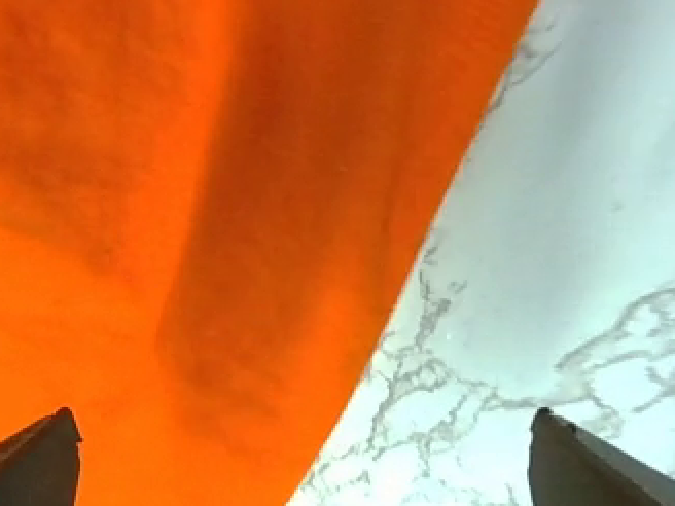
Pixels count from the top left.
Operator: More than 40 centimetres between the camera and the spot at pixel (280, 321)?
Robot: no
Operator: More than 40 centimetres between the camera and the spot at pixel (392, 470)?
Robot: no
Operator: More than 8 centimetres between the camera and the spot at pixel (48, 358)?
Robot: yes
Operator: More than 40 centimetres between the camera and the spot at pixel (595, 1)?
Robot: no
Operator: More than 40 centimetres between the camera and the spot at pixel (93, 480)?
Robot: no
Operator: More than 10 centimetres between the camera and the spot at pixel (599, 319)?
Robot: yes
